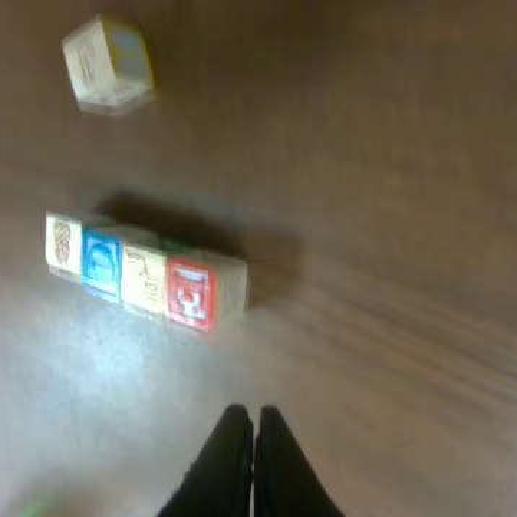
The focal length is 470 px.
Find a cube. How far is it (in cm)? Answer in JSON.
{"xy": [105, 55], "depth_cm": 22.9}
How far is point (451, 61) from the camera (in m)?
0.18
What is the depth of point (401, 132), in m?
0.19
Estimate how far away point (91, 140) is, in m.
0.28
